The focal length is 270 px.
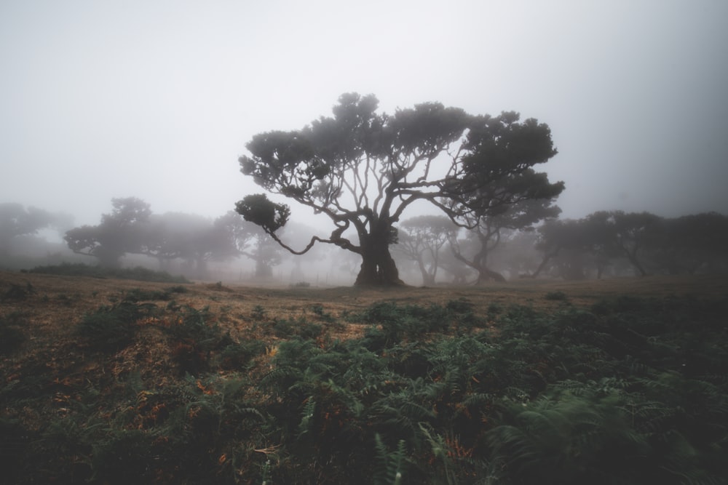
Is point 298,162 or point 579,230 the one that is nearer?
point 298,162

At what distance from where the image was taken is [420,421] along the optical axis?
2.16m

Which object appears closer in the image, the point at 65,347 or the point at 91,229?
the point at 65,347

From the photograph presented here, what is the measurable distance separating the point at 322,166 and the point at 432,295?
10437mm

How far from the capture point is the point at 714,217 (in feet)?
127

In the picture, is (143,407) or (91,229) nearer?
(143,407)

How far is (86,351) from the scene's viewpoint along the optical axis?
11.2 ft

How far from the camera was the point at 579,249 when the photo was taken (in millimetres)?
44375

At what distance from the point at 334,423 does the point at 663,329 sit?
6.20m

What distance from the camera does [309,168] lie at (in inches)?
704

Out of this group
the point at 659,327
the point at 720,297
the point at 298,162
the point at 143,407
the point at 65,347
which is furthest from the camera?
the point at 298,162

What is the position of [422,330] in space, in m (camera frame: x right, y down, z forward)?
(1.11, 1.67, 5.20)

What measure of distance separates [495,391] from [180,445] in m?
2.65

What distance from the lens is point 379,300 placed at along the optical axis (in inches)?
474

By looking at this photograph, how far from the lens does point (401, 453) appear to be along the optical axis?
5.62 ft

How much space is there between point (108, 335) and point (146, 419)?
79.6 inches

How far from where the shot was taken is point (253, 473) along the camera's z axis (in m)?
1.85

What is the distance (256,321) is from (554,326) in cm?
548

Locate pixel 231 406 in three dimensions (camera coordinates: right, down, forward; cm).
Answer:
(-118, 146, 244)

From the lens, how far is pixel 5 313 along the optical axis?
4.15 m

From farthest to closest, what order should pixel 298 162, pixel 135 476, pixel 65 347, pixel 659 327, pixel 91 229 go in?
1. pixel 91 229
2. pixel 298 162
3. pixel 659 327
4. pixel 65 347
5. pixel 135 476

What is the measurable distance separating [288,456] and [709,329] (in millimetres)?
7185

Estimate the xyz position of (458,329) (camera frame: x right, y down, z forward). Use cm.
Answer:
(186, 172, 541)
